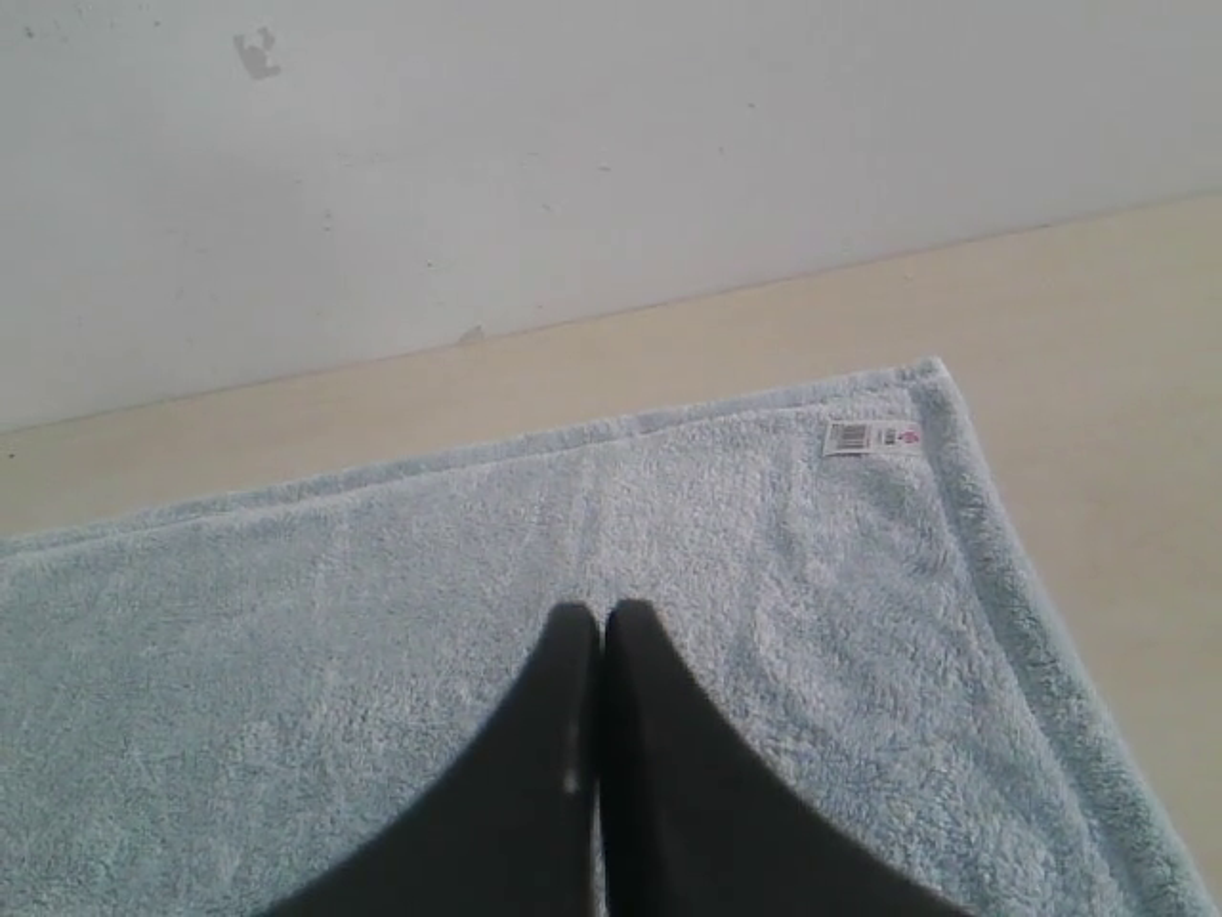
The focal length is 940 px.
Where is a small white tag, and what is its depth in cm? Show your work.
Location: (850, 438)
Opposite edges: (825, 438), (921, 438)
Size in pixels = 921 − 825 = 96 px
Actual size ≈ 4.6 cm
Distance = focal length × actual size ÷ size in pixels = 940 × 4.6 ÷ 96 = 45.0 cm
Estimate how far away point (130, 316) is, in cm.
75.5
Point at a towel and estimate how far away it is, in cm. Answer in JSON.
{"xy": [243, 673], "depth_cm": 45.0}
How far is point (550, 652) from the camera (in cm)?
9.9
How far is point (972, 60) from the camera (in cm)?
58.3
